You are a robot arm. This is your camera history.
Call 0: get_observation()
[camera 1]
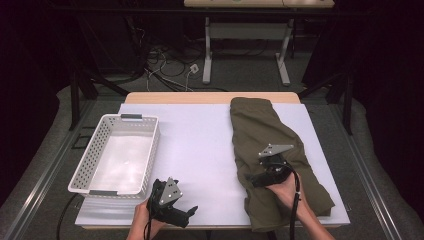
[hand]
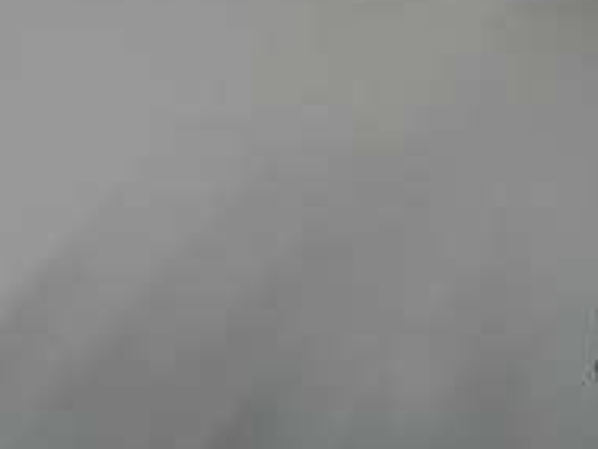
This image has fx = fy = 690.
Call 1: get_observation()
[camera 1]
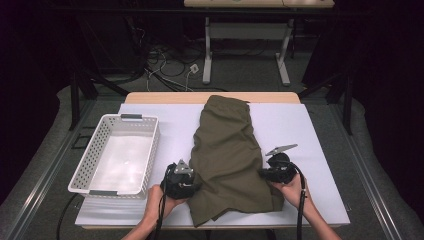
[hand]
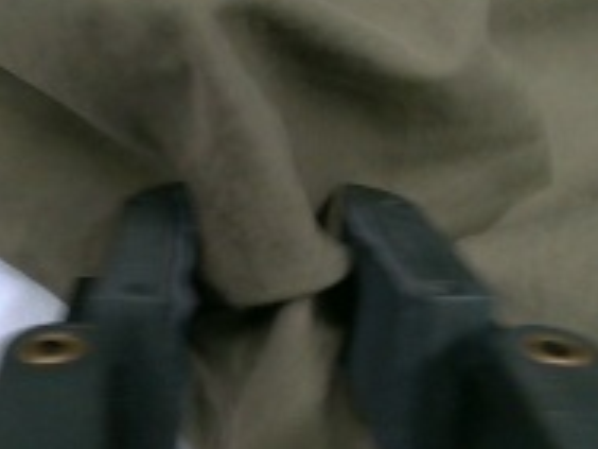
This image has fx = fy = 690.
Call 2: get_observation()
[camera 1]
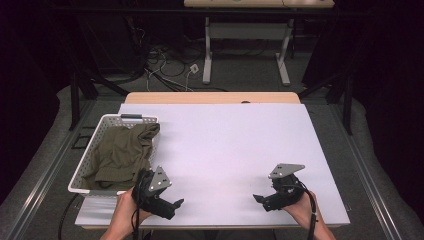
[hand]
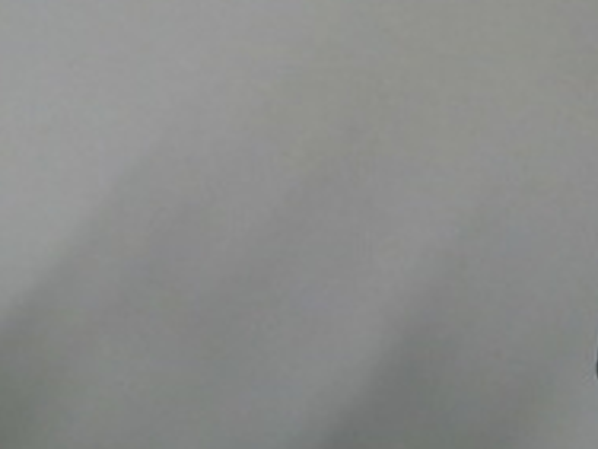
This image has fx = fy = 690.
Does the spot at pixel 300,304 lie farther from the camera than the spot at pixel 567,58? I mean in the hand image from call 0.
no
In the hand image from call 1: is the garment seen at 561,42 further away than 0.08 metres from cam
yes
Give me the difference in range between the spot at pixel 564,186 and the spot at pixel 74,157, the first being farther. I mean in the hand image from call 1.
It's 0.04 metres farther away.
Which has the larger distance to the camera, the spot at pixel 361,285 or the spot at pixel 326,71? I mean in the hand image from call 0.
the spot at pixel 326,71
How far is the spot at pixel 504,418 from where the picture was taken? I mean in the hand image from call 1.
I'd estimate 0.07 metres.
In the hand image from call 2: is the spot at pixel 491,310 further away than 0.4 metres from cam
no
